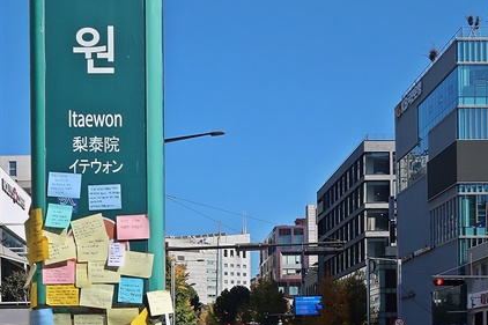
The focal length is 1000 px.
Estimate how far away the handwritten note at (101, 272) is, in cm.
557.8
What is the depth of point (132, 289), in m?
5.62
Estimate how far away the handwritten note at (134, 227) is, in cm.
562.5
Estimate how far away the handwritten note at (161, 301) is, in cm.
567.2
